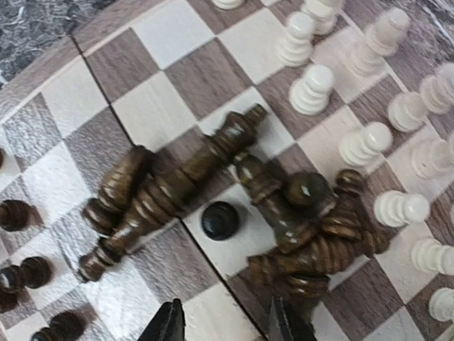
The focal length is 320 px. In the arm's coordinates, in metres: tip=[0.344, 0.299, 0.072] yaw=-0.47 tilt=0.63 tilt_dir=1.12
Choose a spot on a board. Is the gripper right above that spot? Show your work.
Board: pixel (168, 61)
Spot straight below the gripper: (228, 291)
Gap right in the image ≈ -0.027 m
Gap up in the image ≈ 0.101 m
Image right, in the arm's axes = (cos(yaw), sin(yaw)) = (cos(-0.47), sin(-0.47)) = (0.892, -0.453)
Image up, in the arm's axes = (-sin(yaw), cos(yaw)) = (0.453, 0.892)
Move = gap right × image right + gap up × image up = -0.027 × (0.892, -0.453) + 0.101 × (0.453, 0.892) = (0.022, 0.102) m
Target = tip + move = (0.344, 0.299) + (0.022, 0.102) = (0.366, 0.401) m
Length of the move = √(0.022² + 0.102²) = 0.104 m
Lined up (within 0.02 m)? 0.104 ≥ 0.02, so no
